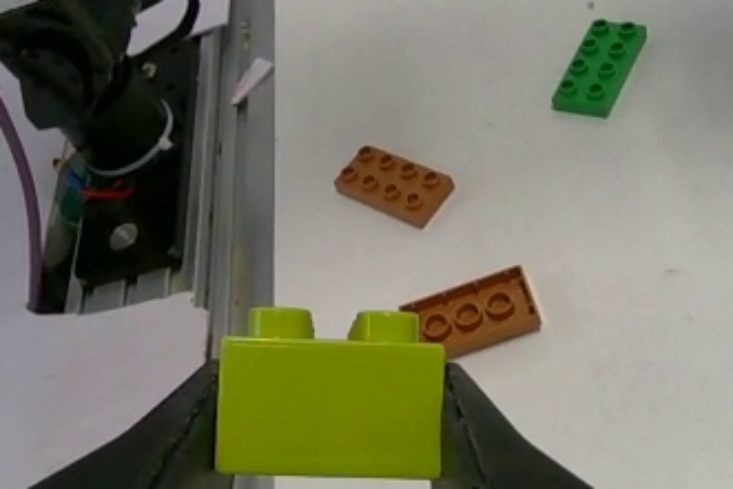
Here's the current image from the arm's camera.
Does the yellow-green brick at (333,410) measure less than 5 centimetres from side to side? yes
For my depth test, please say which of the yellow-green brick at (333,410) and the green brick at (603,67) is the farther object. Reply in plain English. Looking at the yellow-green brick at (333,410) and the green brick at (603,67), the one further back is the green brick.
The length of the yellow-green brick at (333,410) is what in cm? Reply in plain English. In real life, the yellow-green brick at (333,410) is about 3.2 centimetres long.
